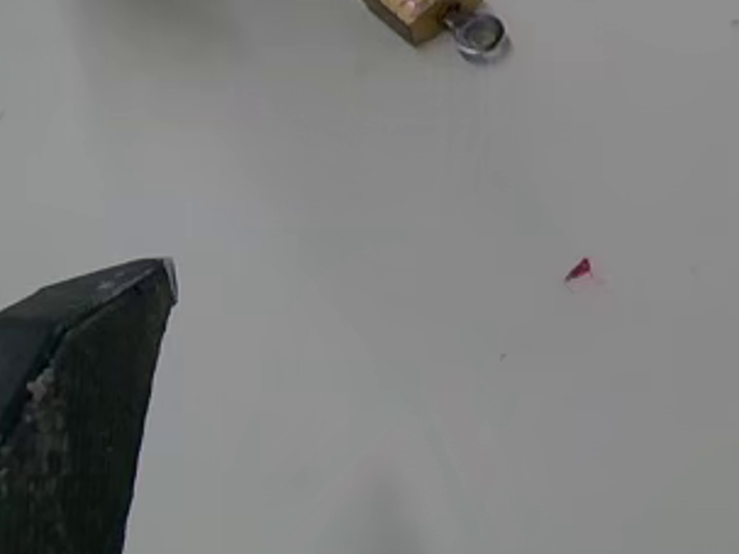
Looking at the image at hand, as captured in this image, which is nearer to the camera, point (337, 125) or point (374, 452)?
point (374, 452)

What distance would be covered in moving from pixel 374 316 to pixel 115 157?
84mm

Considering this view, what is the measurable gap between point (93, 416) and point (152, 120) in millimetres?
174

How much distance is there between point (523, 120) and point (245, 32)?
0.083m

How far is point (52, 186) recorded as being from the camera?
239mm

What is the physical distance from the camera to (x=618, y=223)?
204mm

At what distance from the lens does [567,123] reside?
221 mm

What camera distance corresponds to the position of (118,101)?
0.251 m

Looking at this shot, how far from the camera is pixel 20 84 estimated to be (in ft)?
0.857

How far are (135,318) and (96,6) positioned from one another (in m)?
0.207

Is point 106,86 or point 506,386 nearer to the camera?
point 506,386

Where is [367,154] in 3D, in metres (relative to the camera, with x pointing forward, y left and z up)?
(0.227, 0.000, 0.029)

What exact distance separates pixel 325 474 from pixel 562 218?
2.92 inches

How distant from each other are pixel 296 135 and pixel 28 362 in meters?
0.167

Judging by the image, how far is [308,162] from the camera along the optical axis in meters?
0.228

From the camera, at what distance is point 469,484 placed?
17.9 centimetres

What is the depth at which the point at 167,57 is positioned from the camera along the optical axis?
257 mm

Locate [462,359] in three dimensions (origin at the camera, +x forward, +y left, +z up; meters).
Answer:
(0.193, -0.019, -0.016)

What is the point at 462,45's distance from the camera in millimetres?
236

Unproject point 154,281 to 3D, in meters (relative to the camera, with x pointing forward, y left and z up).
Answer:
(0.099, 0.022, 0.000)
